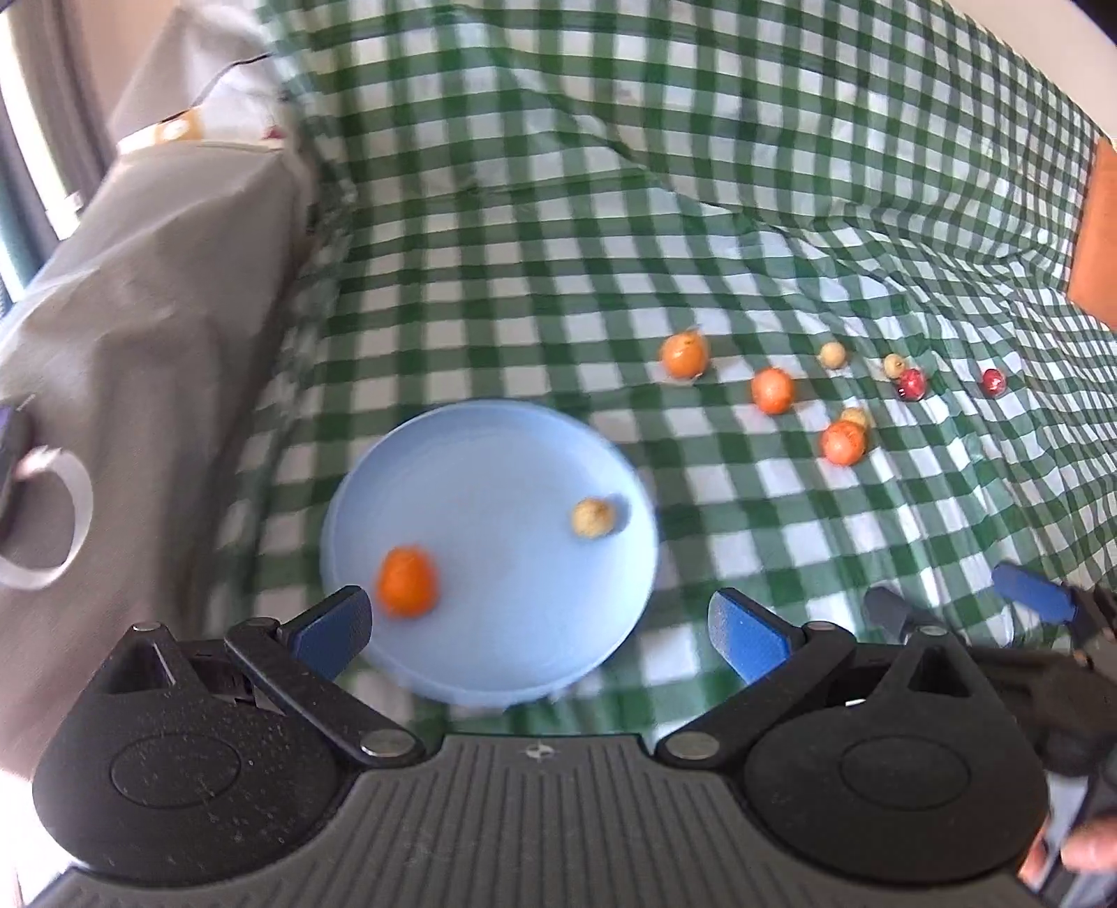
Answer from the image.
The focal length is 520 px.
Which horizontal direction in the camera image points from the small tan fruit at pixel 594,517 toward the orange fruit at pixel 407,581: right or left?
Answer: Left.
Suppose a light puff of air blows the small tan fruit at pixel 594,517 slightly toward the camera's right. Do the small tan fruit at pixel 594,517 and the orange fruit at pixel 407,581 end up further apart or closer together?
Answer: Further apart.
